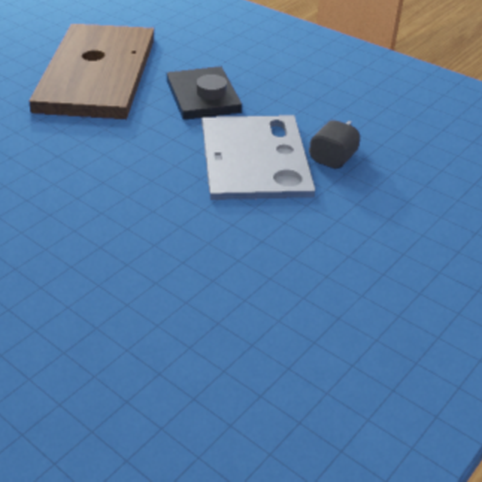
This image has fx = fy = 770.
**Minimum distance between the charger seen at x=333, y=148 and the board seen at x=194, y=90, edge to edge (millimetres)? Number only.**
113

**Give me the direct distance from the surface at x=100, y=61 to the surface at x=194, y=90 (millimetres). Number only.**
141

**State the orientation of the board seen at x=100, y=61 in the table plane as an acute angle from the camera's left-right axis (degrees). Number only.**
86

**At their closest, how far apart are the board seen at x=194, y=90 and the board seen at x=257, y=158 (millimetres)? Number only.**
14

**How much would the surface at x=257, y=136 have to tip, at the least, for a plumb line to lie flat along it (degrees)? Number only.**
90

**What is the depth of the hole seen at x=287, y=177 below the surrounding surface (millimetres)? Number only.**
8

